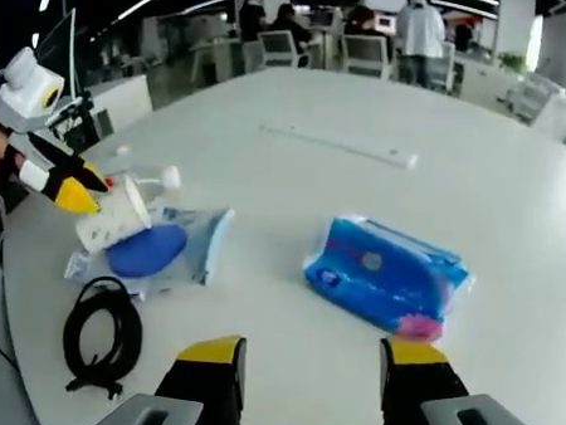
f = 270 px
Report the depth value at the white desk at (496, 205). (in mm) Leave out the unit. 295
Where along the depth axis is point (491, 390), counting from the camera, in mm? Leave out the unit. 128
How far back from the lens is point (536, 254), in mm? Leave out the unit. 219
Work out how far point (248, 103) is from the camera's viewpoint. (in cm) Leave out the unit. 66.4
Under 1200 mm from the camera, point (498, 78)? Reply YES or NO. NO
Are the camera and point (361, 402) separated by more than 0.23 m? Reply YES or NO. NO
